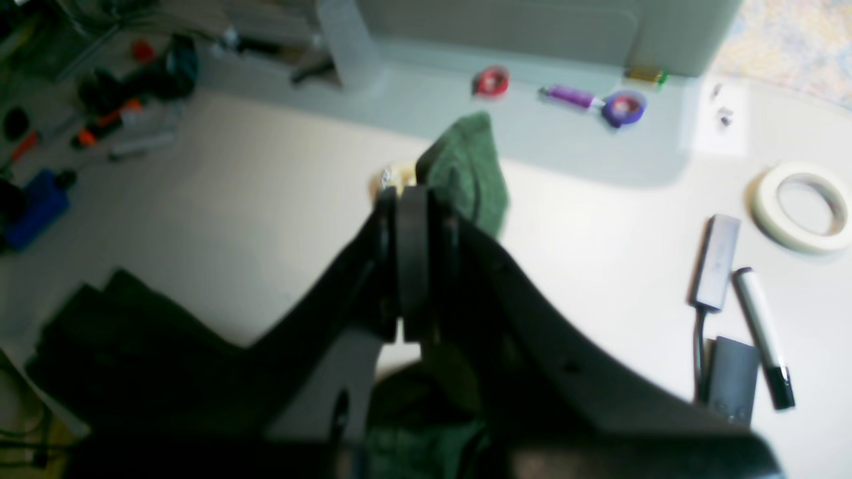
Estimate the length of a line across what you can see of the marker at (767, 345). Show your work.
Actual span ≈ 14.1 cm
Opposite edges: (742, 268), (788, 408)
Apparent span = √((788 - 742)² + (408 - 268)²) = 147 px
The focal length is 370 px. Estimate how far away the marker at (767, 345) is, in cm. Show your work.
Depth = focal length × actual span / apparent span = 370 × 14.1 / 147 = 35.5 cm
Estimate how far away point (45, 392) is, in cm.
48.1
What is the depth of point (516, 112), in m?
0.557
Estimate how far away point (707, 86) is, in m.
0.526
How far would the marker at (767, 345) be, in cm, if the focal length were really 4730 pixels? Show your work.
Depth = focal length × actual span / apparent span = 4730 × 14.1 / 147 = 453.7 cm
